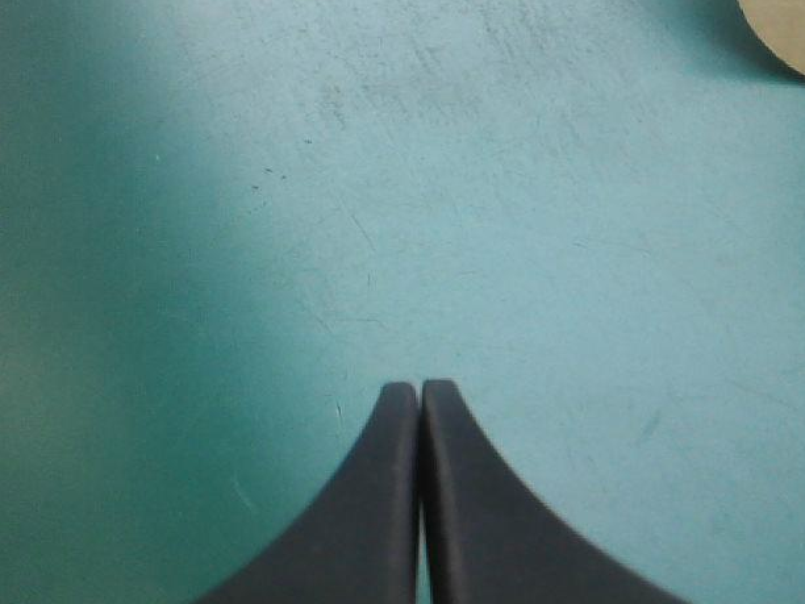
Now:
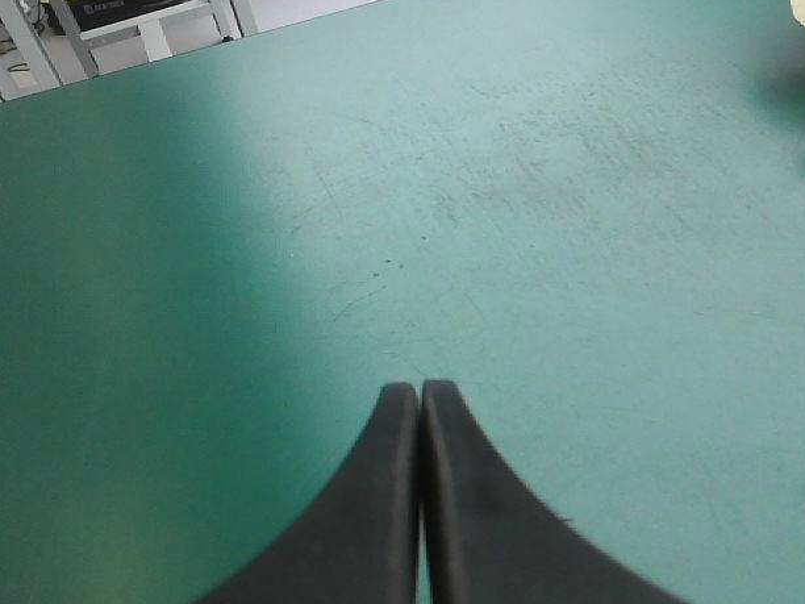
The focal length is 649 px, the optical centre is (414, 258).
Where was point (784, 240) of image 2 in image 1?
[667, 161]
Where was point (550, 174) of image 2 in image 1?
[447, 65]
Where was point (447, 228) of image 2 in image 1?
[334, 130]
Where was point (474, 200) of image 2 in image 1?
[363, 95]
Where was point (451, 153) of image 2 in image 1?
[340, 27]
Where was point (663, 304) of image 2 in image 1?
[547, 233]
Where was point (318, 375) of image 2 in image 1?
[195, 310]
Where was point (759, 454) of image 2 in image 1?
[614, 393]
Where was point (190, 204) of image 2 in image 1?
[25, 78]
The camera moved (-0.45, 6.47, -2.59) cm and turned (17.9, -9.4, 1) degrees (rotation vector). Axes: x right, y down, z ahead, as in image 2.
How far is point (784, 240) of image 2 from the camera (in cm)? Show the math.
Match in image 1: (667, 161)
Lens distortion: small
Without the rotation = (667, 161) rotated by (-17.9, 9.4, -1) degrees = (800, 361)
Parallax in y = 361 - 240 = 121 px
Pixels from centre = 361 - 258 = 103 px
Depth = (focal length * move down - pixels from centre * move ahead) / parallax = (649 * 6.47 - 103 * (-2.59)) / 121 = (4199.03 - (-266.77)) / 121 = 4465.8 / 121 = 36.9 cm
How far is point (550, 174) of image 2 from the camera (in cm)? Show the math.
Match in image 1: (447, 65)
Lens distortion: small
Without the rotation = (447, 65) rotated by (-17.9, 9.4, -1) degrees = (551, 270)
Parallax in y = 270 - 174 = 96 px
Pixels from centre = 270 - 258 = 12 px
Depth = (focal length * move down - pixels from centre * move ahead) / parallax = (649 * 6.47 - 12 * (-2.59)) / 96 = (4199.03 - (-31.08)) / 96 = 4230.11 / 96 = 44.1 cm
